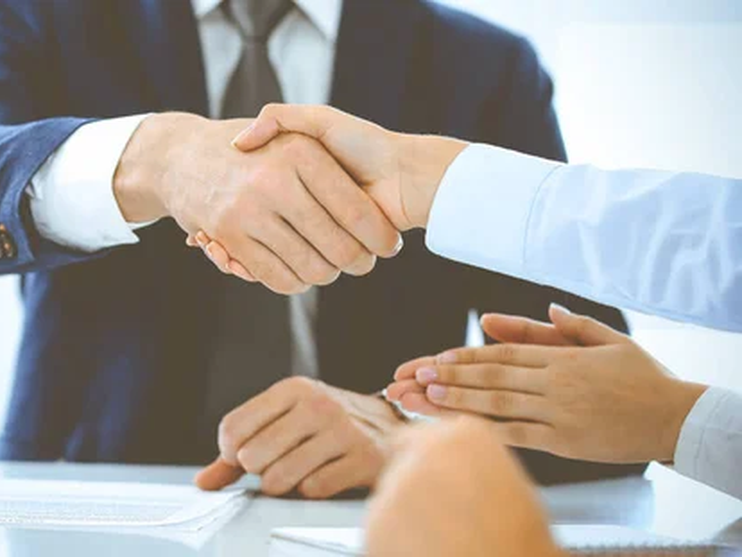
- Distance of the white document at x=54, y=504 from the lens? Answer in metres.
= 1.045
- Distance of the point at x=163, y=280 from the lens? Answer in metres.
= 1.433
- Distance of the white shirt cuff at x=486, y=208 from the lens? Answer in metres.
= 1.105
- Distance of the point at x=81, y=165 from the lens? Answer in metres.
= 1.252
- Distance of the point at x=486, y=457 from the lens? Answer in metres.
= 0.624
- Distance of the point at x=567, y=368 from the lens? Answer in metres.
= 1.121
